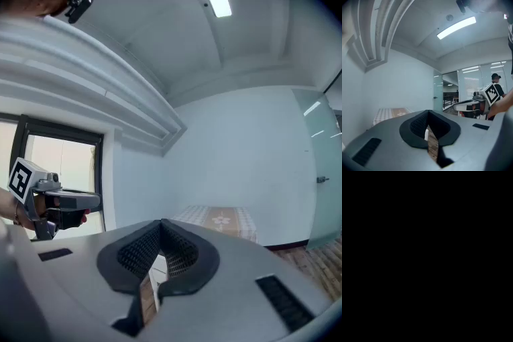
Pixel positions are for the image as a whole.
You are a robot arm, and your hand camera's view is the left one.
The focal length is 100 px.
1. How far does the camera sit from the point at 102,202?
39.8 in
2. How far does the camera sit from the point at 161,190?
67.4 in
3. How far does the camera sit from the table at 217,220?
35.7 in
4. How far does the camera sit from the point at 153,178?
61.5 in
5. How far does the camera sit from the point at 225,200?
52.6 in
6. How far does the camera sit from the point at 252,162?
47.0 in
